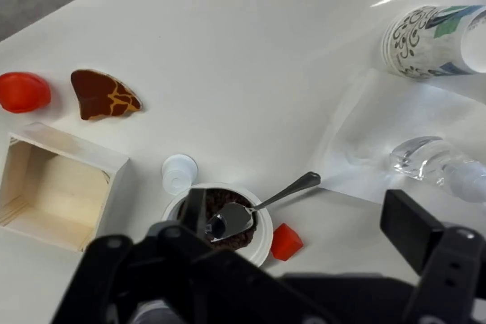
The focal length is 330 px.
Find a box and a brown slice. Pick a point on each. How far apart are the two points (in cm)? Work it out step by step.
Box: at (63, 183), depth ≈ 48.0 cm
Brown slice: at (107, 98), depth ≈ 43.5 cm
Difference in the image plane ≈ 14.1 cm
Depth difference = 48.0 - 43.5 = 4.5 cm
Total distance = √(difference in the image plane² + depth difference²) = √(14.1² + 4.5²) = 14.8 cm
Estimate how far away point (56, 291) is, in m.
0.543
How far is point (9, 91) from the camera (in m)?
0.395
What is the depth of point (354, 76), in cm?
44.1
